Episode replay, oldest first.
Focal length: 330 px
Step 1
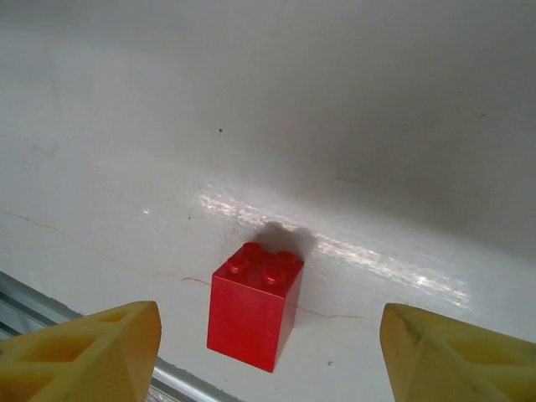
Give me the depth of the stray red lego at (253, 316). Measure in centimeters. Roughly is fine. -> 13 cm
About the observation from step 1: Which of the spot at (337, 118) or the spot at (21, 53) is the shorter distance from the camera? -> The spot at (337, 118)
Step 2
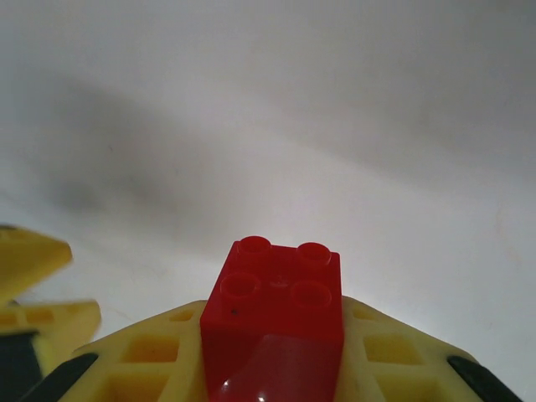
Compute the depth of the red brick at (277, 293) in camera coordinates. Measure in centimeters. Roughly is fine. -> 8 cm
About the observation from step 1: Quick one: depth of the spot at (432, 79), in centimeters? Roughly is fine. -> 12 cm
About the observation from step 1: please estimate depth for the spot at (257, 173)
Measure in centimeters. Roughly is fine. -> 15 cm
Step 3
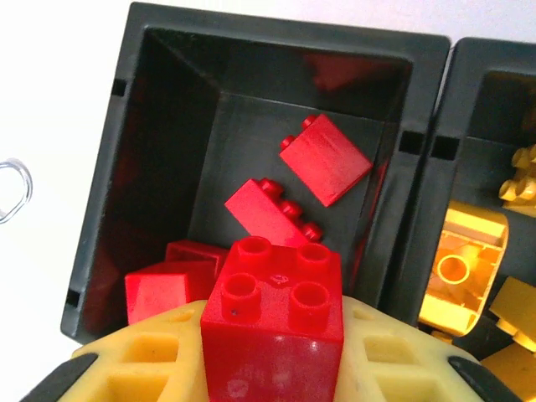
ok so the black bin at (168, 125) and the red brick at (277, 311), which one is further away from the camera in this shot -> The black bin
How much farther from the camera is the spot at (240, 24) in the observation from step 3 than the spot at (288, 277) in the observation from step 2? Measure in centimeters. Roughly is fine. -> 4 cm
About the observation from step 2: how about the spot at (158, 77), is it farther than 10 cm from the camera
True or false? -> True
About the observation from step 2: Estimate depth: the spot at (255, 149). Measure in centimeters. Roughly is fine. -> 21 cm
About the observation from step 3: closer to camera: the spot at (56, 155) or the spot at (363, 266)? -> The spot at (363, 266)
